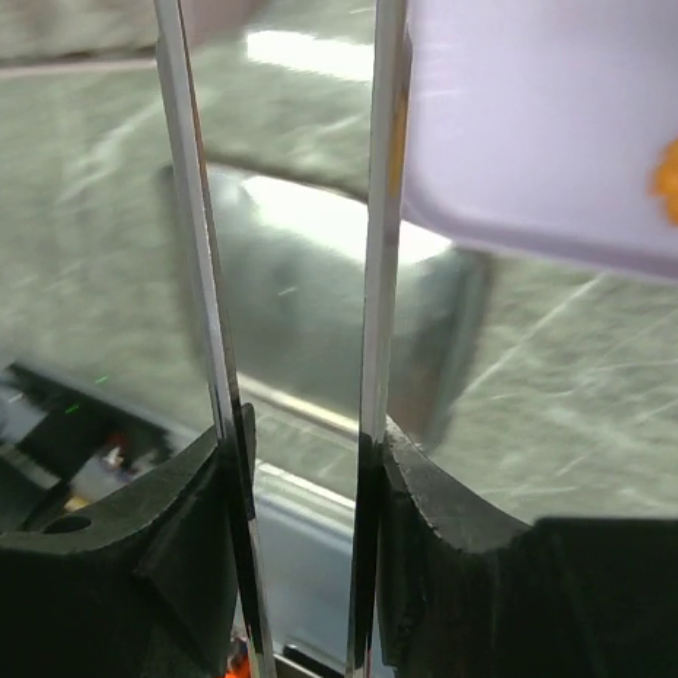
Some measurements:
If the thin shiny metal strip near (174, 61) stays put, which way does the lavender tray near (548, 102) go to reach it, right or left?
left
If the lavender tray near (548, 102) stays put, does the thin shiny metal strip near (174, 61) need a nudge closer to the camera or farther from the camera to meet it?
farther
